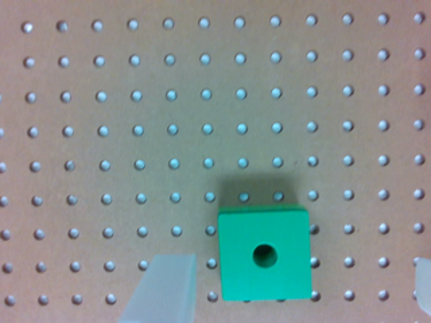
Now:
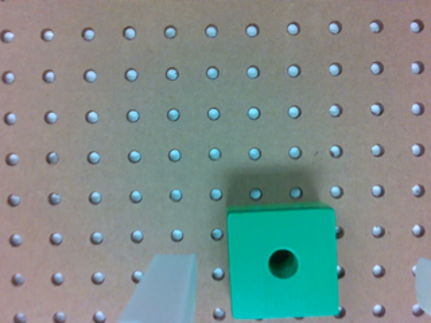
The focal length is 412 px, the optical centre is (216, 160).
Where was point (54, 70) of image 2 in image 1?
[70, 91]
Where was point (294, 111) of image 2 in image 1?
[276, 127]
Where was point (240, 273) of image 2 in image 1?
[229, 265]
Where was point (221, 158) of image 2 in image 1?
[214, 166]
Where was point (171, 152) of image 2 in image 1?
[171, 161]
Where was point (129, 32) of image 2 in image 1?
[134, 60]
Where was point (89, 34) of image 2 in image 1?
[100, 60]
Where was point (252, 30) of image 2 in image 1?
[240, 58]
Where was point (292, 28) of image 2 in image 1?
[275, 57]
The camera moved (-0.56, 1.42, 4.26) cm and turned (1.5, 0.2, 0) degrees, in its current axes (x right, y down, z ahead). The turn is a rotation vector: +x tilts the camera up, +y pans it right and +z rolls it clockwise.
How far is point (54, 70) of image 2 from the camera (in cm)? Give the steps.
In image 1: (70, 91)
Lens distortion: small
Corrected for the turn = (70, 91) rotated by (-1.5, -0.2, 0) degrees = (69, 102)
Disparity in y = 102 − 70 = 32 px
Pixels from centre = 102 − 160 = -58 px
Depth = (focal length × move down − pixels from centre × move ahead) / disparity = (412 × 1.42 − (-58) × 4.26) / 32 = (585.04 − (-247.08)) / 32 = 832.12 / 32 = 26.0 cm
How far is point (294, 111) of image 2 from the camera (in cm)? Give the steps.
In image 1: (276, 127)
Lens distortion: small
Corrected for the turn = (276, 127) rotated by (-1.5, -0.2, 0) degrees = (274, 138)
Disparity in y = 138 − 111 = 27 px
Pixels from centre = 138 − 160 = -22 px
Depth = (focal length × move down − pixels from centre × move ahead) / disparity = (412 × 1.42 − (-22) × 4.26) / 27 = (585.04 − (-93.72)) / 27 = 678.76 / 27 = 25.1 cm
